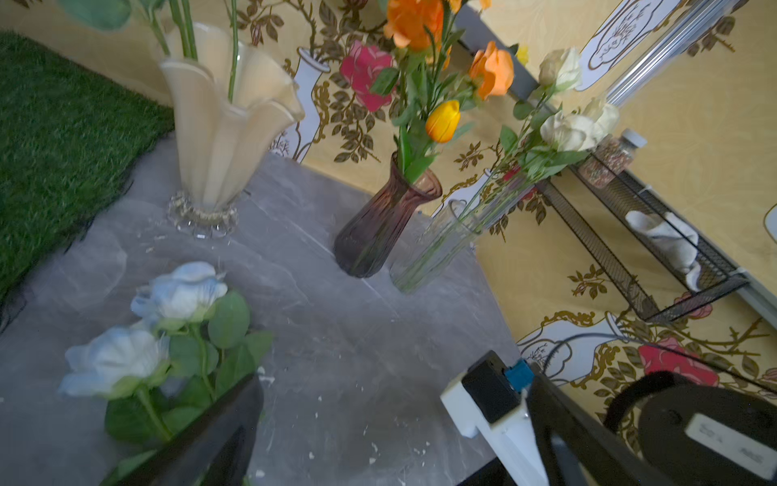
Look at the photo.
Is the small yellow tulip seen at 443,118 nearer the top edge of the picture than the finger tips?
Yes.

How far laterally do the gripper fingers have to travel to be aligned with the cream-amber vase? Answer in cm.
17.2 centimeters to the left.

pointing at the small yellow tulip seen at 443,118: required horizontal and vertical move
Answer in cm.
5.9 centimeters to the right, 6.0 centimeters up.

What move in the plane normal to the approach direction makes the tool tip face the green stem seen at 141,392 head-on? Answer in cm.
22.7 centimeters to the left, 14.2 centimeters down.

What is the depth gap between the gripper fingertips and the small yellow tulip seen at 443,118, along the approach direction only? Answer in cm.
26.2 centimeters.

